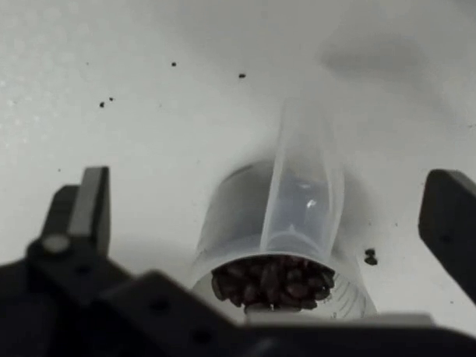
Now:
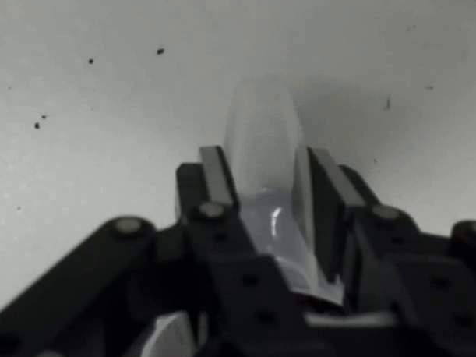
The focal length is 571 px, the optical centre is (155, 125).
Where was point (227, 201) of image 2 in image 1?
on the gripper
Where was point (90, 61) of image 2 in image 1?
[173, 63]
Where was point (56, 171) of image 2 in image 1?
[105, 148]
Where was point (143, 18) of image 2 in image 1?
[237, 41]
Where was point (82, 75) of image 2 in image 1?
[161, 74]
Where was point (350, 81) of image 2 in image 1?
[402, 153]
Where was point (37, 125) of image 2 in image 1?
[102, 104]
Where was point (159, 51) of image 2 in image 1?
[240, 76]
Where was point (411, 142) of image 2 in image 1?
hidden
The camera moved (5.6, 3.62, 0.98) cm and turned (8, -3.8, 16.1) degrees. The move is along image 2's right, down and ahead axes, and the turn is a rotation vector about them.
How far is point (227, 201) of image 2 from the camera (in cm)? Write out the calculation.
Match in image 1: it moves with the camera, so can't triangulate
Depth by eye ≈ 13.6 cm
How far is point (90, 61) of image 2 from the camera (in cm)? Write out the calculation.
Match in image 1: (173, 63)
Lens distortion: small
Without the rotation = (173, 63) rotated by (-8, 3.8, -16.1) degrees = (204, 134)
Parallax in x = 204 - 90 = 114 px
Pixels from centre = 204 - 155 = 49 px
Depth = (focal length × move right - pixels from centre × move ahead) / parallax = (571 × 5.6 - 49 × 0.98) / 114 = (3197.6 - 48.02) / 114 = 3149.58 / 114 = 27.6 cm
